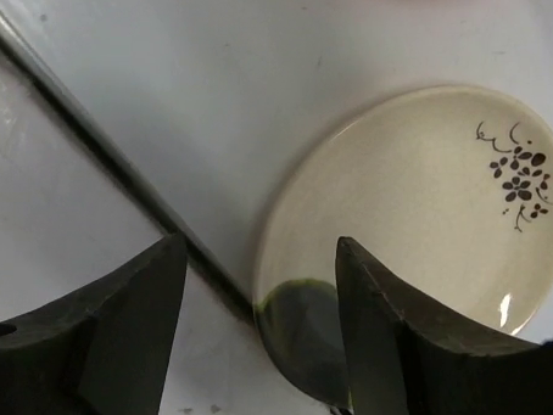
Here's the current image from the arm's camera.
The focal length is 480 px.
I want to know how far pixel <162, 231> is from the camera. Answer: Roughly 18 centimeters.
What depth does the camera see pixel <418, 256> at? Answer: That's 22 centimeters.
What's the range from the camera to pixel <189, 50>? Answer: It's about 15 centimeters away.
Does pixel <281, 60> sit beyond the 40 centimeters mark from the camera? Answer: Nope.
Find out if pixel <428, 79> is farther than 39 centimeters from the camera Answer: Nope.
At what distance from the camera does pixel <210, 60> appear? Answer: Around 16 centimeters.
